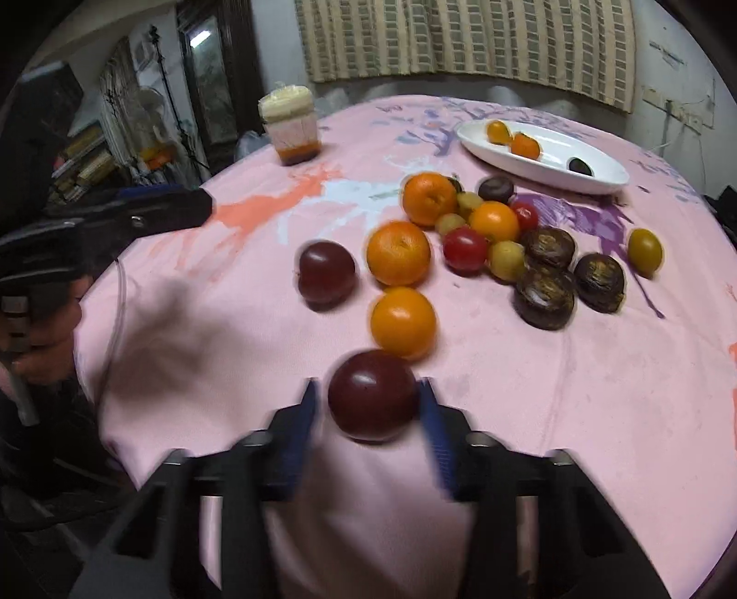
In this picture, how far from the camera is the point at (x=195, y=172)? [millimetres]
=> 1706 millimetres
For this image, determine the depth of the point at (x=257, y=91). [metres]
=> 1.155 metres
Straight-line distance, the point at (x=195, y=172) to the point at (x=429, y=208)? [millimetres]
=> 2300 millimetres
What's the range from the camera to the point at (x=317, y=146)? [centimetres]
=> 37.9 centimetres
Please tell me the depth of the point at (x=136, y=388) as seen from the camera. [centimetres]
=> 14.1 centimetres
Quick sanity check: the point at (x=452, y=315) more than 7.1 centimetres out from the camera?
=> Yes
